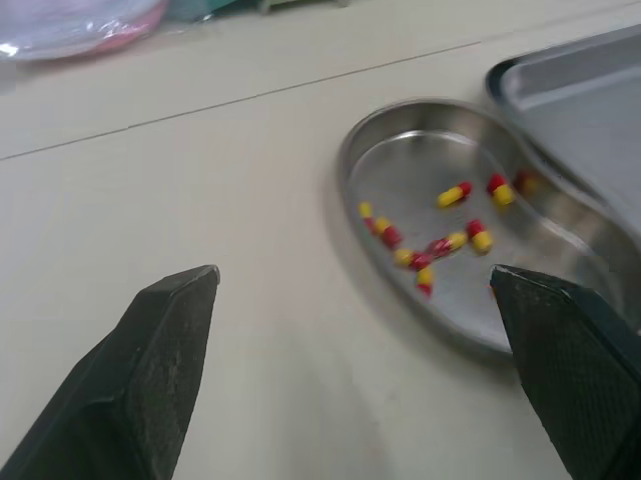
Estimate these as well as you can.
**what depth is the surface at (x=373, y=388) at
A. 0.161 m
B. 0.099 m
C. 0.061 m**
A.

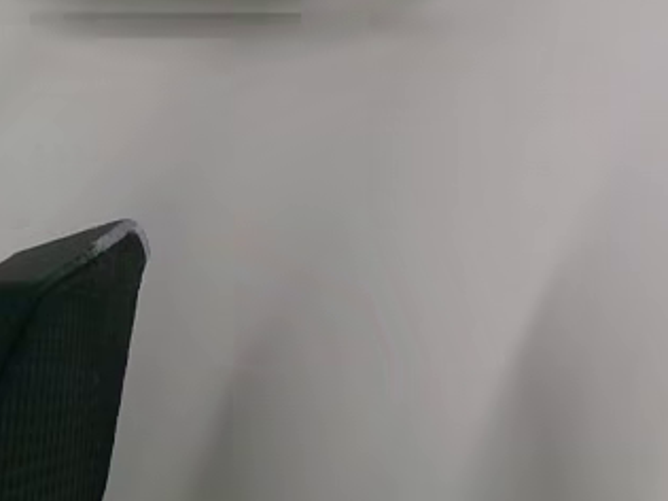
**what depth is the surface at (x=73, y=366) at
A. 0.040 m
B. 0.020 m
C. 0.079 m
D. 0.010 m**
C.

